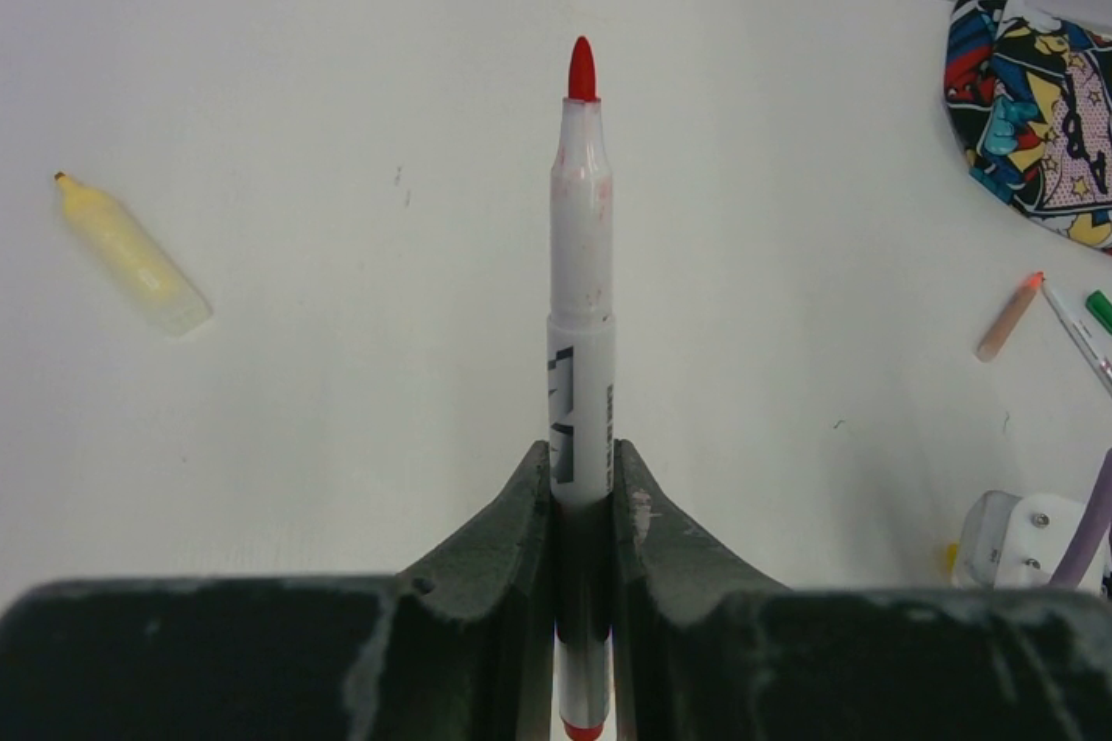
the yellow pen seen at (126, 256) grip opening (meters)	0.026
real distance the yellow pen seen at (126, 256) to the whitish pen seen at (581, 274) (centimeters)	33.3
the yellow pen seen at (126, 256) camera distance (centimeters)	32.7
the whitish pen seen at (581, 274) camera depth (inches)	3.4
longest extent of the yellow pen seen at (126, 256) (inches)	4.1
